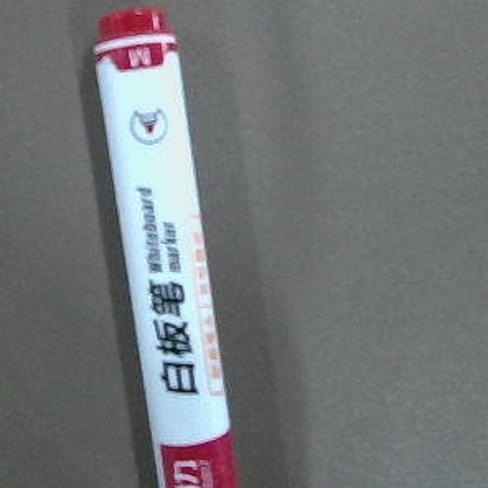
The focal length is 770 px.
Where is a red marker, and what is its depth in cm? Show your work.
Position in the image: (136, 51)
Edge pixels: (131, 294), (209, 283)
Apparent size = √((209 - 131)² + (294 - 283)²) = 79 px
Real size ≈ 1.5 cm
Distance = focal length · real size / apparent size = 770 · 1.5 / 79 = 14.6 cm
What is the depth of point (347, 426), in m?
0.156
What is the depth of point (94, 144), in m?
0.152
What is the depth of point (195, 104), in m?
0.154
